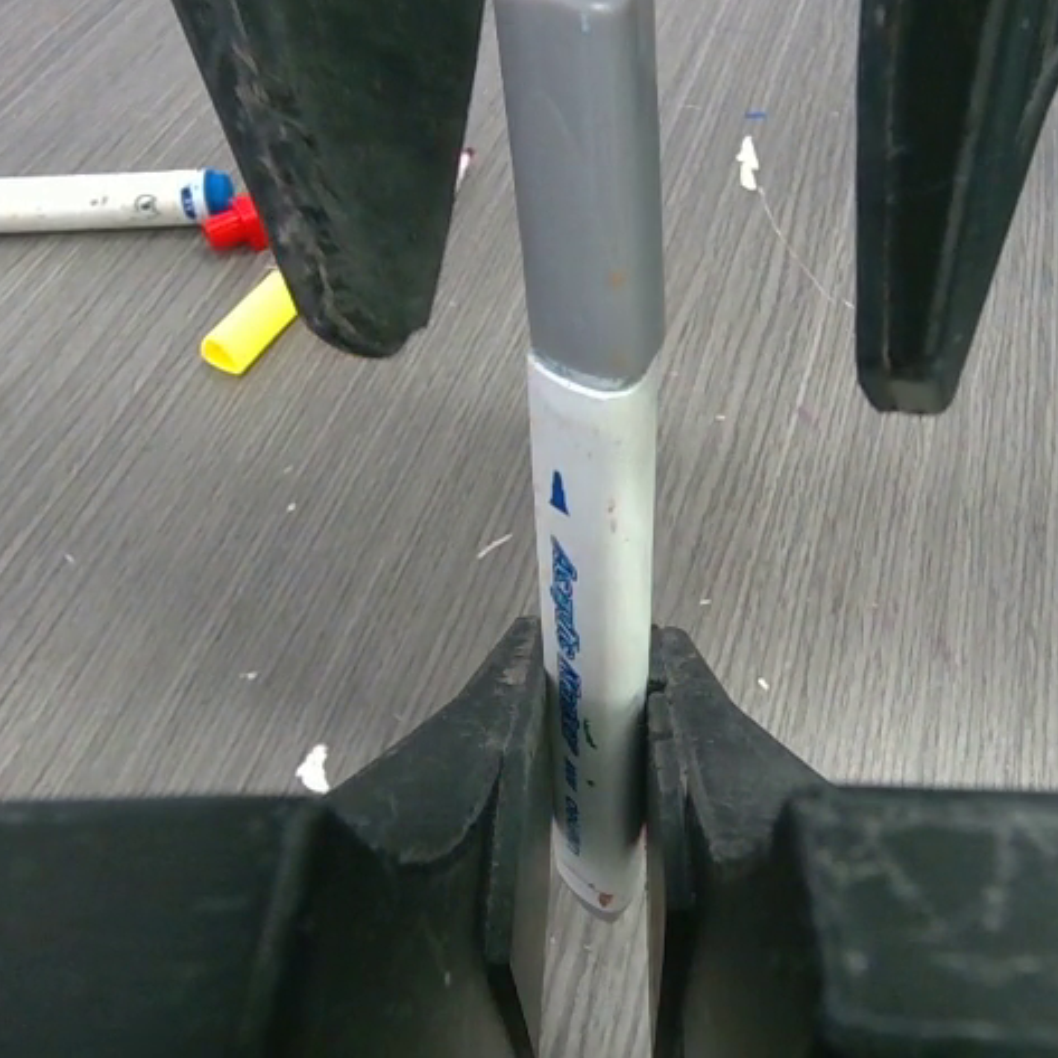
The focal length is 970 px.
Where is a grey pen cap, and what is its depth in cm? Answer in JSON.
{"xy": [569, 30], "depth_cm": 6.8}
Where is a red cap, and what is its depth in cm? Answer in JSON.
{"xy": [233, 227], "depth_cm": 27.7}
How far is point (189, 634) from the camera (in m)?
0.21
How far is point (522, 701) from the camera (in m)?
0.10
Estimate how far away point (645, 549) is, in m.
0.10
